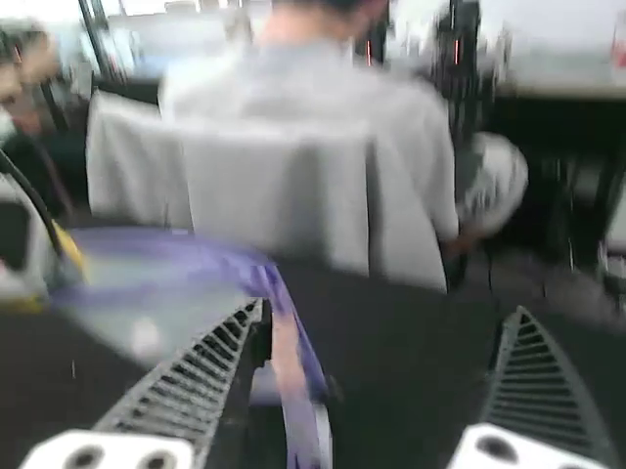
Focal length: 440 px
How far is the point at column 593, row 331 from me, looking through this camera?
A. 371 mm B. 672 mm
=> A.
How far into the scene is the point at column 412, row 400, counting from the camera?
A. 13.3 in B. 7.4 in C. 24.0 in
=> A.
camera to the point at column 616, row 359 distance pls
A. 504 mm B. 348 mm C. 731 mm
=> B.
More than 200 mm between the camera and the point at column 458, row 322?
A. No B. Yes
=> B.
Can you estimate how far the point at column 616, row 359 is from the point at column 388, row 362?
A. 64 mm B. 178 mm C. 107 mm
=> B.
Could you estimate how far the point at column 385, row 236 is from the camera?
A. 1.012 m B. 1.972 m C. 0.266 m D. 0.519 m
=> D.
